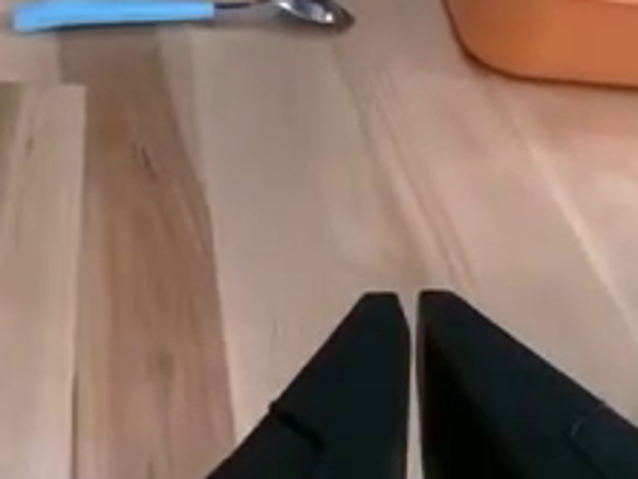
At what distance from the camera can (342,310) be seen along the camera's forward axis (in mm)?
303

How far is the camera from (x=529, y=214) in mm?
354

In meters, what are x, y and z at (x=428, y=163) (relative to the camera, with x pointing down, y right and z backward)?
(-0.031, 0.043, -0.370)

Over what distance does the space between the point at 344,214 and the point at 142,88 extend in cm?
10.5

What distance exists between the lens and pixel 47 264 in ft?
0.982

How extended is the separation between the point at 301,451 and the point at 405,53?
0.377 metres

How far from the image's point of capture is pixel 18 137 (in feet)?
1.129

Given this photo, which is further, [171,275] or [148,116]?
[148,116]

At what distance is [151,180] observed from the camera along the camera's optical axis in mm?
337

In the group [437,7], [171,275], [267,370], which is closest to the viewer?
[267,370]

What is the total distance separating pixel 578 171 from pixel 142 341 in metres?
0.194

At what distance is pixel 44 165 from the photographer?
0.335 metres

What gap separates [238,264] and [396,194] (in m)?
0.073

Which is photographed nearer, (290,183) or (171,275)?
(171,275)

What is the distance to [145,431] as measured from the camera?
259 mm

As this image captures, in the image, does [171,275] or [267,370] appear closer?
[267,370]

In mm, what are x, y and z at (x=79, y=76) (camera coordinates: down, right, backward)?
(-67, -98, -378)

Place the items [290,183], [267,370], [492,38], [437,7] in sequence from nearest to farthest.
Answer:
[267,370] → [290,183] → [492,38] → [437,7]

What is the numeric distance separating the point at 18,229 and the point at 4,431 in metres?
0.080

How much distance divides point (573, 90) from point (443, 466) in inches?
14.42

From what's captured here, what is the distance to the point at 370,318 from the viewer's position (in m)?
0.097

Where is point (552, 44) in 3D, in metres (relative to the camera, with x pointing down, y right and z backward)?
(-0.086, 0.103, -0.406)

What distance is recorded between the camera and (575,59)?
411 mm
